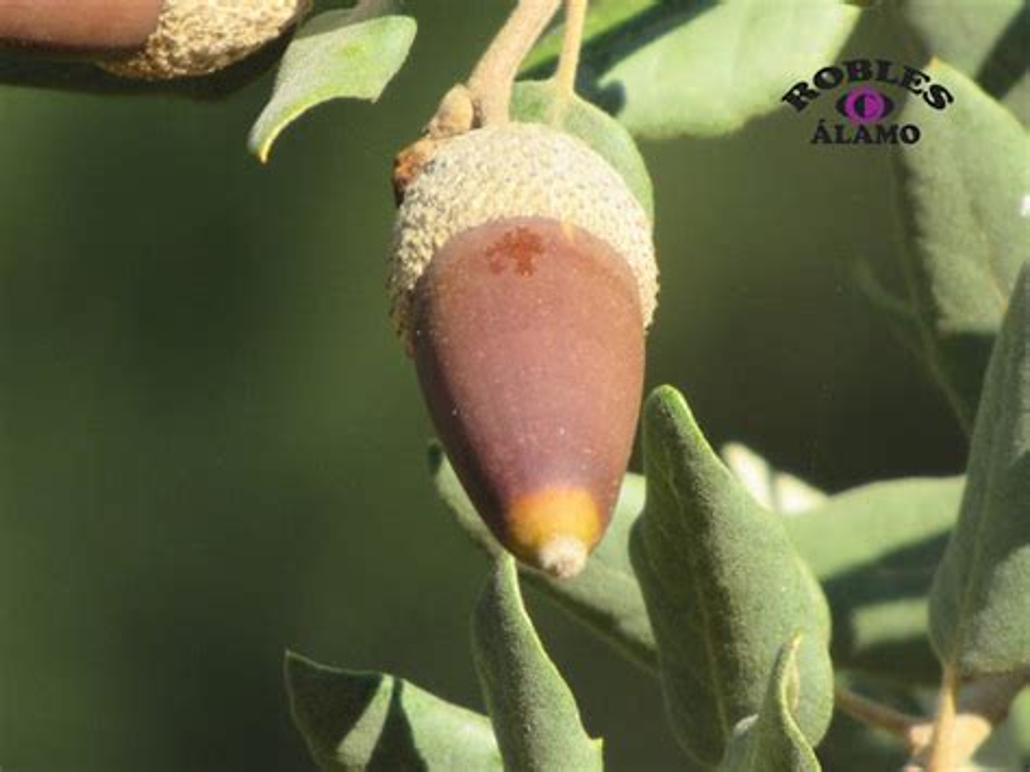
depth from camera for the acorn cap at (516, 192) -> 28.8 cm
What depth does the camera see the acorn at (529, 329) at? -> 27.8 cm
I'm curious how wide the acorn cap at (516, 192) is. -> 1.9 cm
Give me the width of the acorn at (529, 329), please. -> 1.8 cm
Along whichever side is longest, how long is the acorn at (529, 329)? -> 3.4 cm
